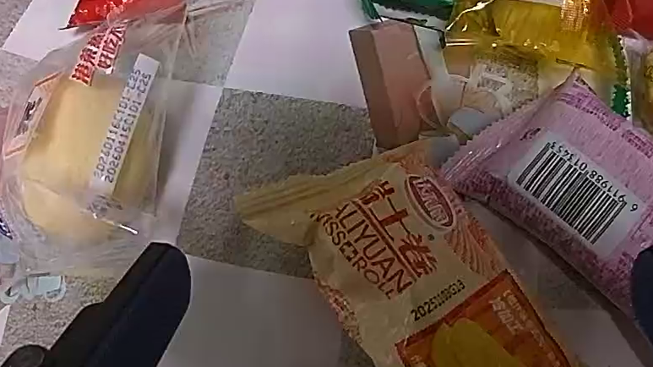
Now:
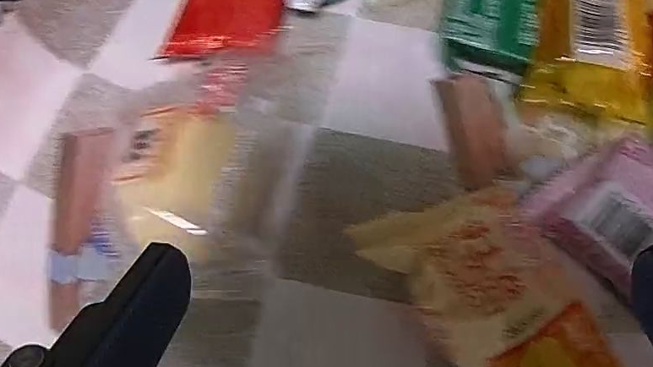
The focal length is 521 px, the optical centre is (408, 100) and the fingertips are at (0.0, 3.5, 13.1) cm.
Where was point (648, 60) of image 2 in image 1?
out of view
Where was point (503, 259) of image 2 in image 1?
[408, 225]
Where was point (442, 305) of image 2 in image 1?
[339, 282]
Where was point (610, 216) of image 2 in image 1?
[549, 172]
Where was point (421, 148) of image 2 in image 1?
[338, 105]
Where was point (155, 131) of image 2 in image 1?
[39, 100]
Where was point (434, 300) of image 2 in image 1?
[332, 275]
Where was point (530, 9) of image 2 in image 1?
out of view
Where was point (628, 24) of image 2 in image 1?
out of view
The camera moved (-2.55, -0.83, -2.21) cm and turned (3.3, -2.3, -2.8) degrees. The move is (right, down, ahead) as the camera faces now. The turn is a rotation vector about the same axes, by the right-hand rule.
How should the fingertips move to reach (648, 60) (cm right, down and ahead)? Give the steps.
In image 1: out of view, so can't triangulate
Depth ≈ 20.7 cm
Right of the camera ≈ 10.3 cm
Down from the camera ≈ -1.7 cm
From the fingertips = (right, down, depth) - fingertips = (10.3, -1.7, 20.7) - (0.0, 3.5, 13.1) = (10.3, -5.2, 7.6) cm
Between the fingers? no
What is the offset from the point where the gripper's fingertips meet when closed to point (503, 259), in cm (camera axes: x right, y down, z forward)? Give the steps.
In image 1: (408, 225)
Lens distortion: small
With the camera's turn undone = (408, 225) rotated by (-3.3, 2.3, 2.8) degrees = (422, 258)
Parallax in x = 422 - 503 = -81 px
Pixels from centre = 422 - 408 = 14 px
Depth = (focal length · move right - pixels from centre · move ahead) / parallax = (521 · (-2.55) - 14 · (-2.21)) / (-81) = (-1328.55 - (-30.94)) / (-81) = -1297.61 / (-81) = 16.0 cm
Right of the camera ≈ 3.1 cm
Down from the camera ≈ 5.1 cm
From the fingertips = (right, down, depth) - fingertips = (3.1, 5.1, 16.0) - (0.0, 3.5, 13.1) = (3.1, 1.6, 2.9) cm
Between the fingers? no
